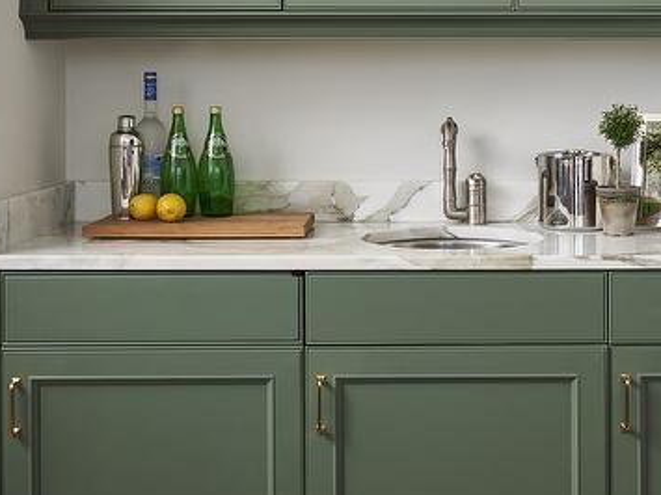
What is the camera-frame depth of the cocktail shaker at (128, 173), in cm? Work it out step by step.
Opposite edges: (125, 115), (125, 218)
Actual size parallel to the image plane ≈ 24.9 cm
Size in the image = 218 − 115 = 103 px
Focal length ≈ 1220 px
Distance from the camera = focal length × actual size / size in the image = 1220 × 24.9 / 103 = 294.9 cm
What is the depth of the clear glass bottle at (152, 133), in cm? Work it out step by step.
Opposite edges: (148, 71), (155, 195)
Actual size parallel to the image plane ≈ 30.7 cm
Size in the image = √((155 − 148)² + (195 − 71)²) = 124 px
Distance from the camera = focal length × actual size / size in the image = 1220 × 30.7 / 124 = 302.0 cm
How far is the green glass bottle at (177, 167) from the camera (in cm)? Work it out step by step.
Opposite edges: (174, 106), (189, 215)
Actual size parallel to the image plane ≈ 26.8 cm
Size in the image = √((189 − 174)² + (215 − 106)²) = 110 px
Distance from the camera = focal length × actual size / size in the image = 1220 × 26.8 / 110 = 297.2 cm
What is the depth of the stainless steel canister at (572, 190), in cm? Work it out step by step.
Opposite edges: (568, 149), (568, 230)
Actual size parallel to the image plane ≈ 19.6 cm
Size in the image = 230 − 149 = 81 px
Distance from the camera = focal length × actual size / size in the image = 1220 × 19.6 / 81 = 295.2 cm
